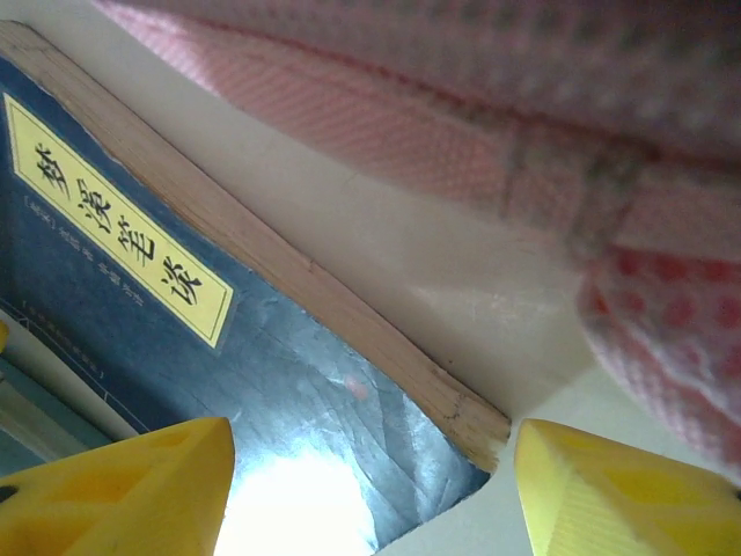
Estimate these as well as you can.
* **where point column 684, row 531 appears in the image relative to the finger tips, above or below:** Below.
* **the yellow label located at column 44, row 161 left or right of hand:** Left.
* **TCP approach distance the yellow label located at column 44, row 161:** 6.8 cm.
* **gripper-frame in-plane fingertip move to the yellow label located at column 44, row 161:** 10.1 cm left, 4.3 cm up.
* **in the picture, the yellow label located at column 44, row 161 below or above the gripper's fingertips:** Above.
